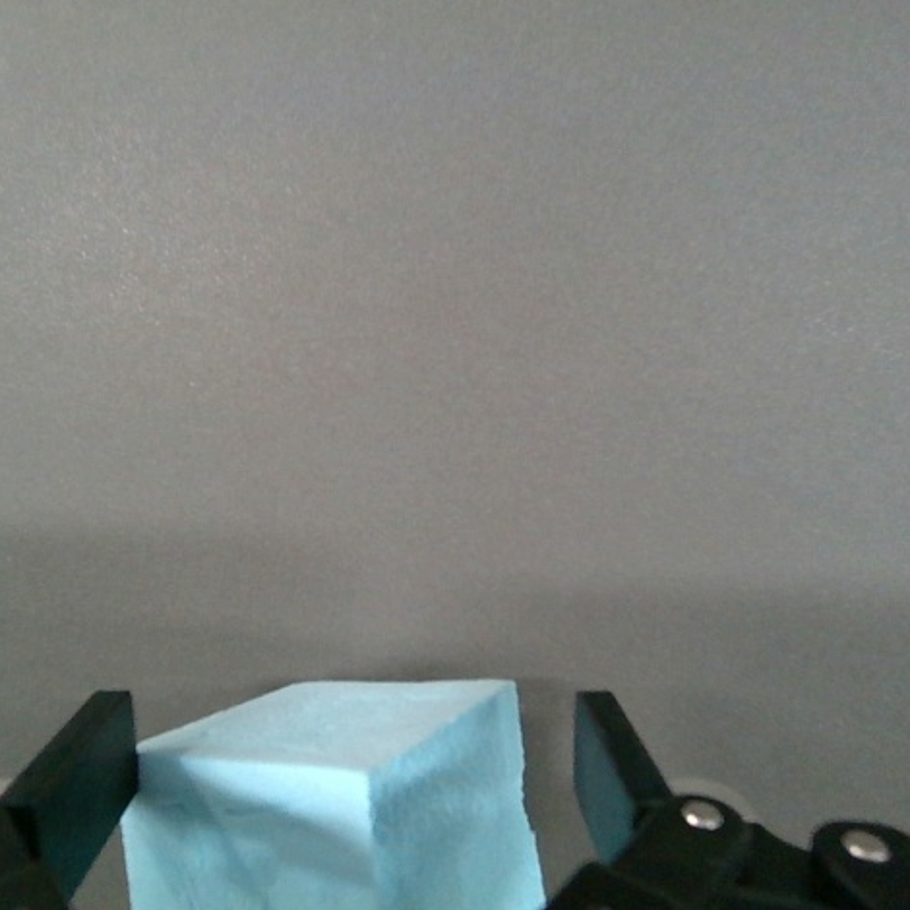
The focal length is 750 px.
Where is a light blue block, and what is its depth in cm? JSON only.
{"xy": [322, 798], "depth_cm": 12.8}
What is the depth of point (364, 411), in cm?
19.0
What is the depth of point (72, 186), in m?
0.195
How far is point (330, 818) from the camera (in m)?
0.127
